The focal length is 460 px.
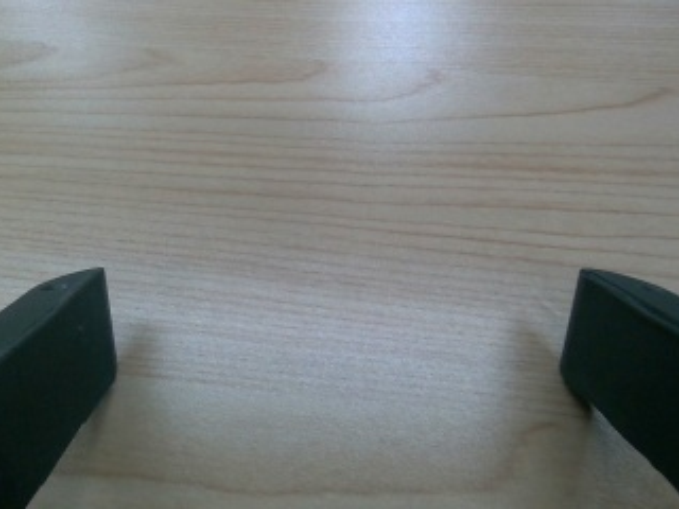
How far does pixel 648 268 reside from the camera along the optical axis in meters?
0.113

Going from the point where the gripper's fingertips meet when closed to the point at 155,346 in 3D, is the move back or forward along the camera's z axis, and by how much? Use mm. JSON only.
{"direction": "back", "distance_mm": 18}

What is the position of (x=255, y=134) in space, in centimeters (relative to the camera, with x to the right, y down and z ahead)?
(-2.3, -3.2, 12.3)

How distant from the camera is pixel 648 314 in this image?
0.232 ft

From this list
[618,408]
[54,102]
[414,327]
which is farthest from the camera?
[54,102]

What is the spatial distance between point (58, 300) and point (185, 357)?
0.033m

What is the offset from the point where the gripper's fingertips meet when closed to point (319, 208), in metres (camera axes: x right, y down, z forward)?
(-0.004, -0.018, 0.001)

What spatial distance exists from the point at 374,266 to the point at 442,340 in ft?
0.072

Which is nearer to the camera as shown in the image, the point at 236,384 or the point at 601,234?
the point at 236,384

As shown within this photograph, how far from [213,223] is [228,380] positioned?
38 mm

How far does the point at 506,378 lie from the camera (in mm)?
98

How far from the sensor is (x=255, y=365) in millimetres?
95

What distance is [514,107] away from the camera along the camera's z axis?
0.133 metres

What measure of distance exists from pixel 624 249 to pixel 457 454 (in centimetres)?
6.4

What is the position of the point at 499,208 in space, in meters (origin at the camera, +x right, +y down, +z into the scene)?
(0.039, -0.011, 0.117)

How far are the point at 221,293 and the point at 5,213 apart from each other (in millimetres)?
60

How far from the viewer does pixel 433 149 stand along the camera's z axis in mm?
124

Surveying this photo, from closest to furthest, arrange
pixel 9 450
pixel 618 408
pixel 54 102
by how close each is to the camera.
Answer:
pixel 9 450 < pixel 618 408 < pixel 54 102

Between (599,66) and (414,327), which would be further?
(599,66)

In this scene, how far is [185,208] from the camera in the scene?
0.111 meters

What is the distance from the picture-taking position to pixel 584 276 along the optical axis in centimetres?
8.2

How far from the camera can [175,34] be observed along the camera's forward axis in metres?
0.139

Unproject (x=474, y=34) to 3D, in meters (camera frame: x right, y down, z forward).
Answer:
(0.041, -0.068, 0.146)

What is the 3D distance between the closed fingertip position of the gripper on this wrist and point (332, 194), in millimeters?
22

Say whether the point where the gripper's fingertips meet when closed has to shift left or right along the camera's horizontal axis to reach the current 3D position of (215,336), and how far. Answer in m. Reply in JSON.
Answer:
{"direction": "left", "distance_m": 0.025}

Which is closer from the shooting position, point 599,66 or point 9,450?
point 9,450

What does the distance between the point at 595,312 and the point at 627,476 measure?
1.43 inches
